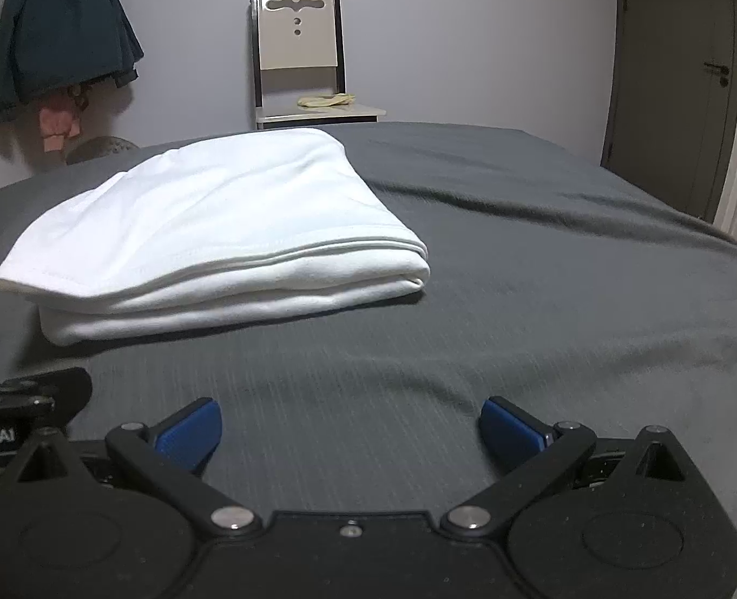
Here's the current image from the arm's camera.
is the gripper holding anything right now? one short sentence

No, the jaws are open and nothing is between them.

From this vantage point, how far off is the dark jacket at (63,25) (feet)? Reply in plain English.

2.6ft, roughly.

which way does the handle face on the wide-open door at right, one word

Closed

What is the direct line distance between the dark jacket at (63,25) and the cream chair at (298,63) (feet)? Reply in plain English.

Estimated: 3.2ft.

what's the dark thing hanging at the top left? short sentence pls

It looks like a dark jacket or similar garment hanging up.

